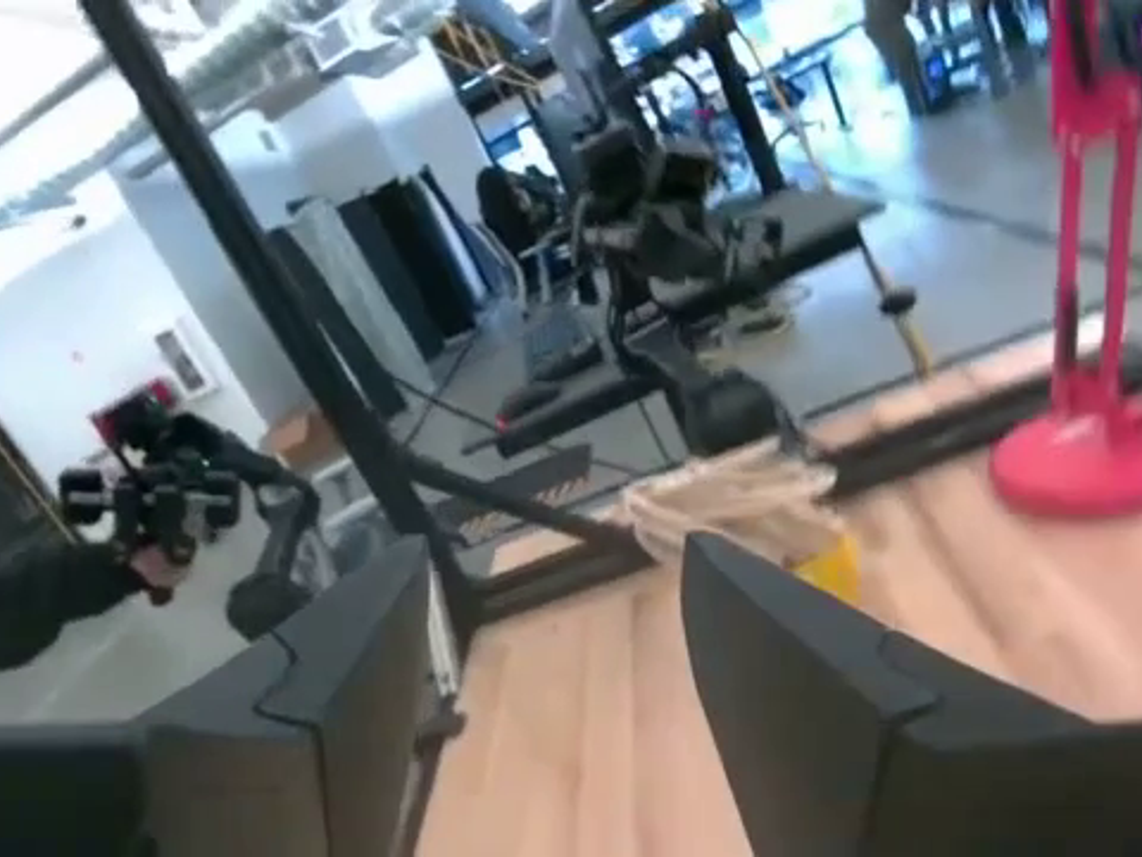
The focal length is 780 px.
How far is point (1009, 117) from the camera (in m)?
4.890
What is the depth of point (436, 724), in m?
0.769
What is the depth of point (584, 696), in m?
0.710
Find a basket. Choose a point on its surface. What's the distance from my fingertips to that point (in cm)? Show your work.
Where the fingertips would meet: at (563, 564), depth ≈ 10.9 cm
Basket: at (741, 496), depth ≈ 60.2 cm
Ahead = object depth - fingertip depth = 60.2 - 10.9 = 49.3 cm
Right of the fingertips ≈ 18.7 cm
Down from the fingertips ≈ 3.1 cm
Total distance = sqrt(ahead^2 + right^2 + down^2) = sqrt(49.3^2 + 18.7^2 + 3.1^2) = 52.8 cm
